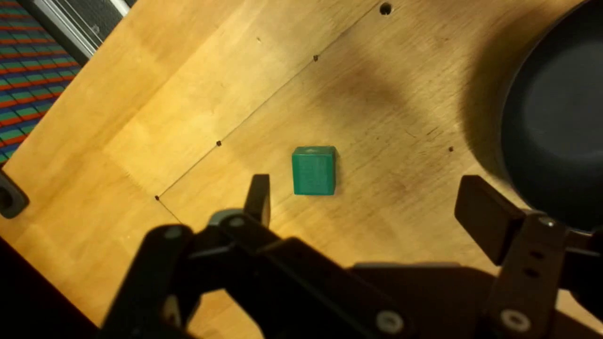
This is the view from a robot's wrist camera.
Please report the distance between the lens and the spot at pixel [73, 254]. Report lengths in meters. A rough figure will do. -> 0.44 m
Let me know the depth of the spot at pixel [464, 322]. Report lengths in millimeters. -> 76 mm
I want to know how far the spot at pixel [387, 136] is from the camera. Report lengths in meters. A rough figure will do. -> 0.33 m
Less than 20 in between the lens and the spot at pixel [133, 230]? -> yes
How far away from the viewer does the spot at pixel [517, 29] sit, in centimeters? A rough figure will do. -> 28 cm
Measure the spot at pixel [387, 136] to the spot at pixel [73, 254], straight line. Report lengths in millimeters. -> 416 mm
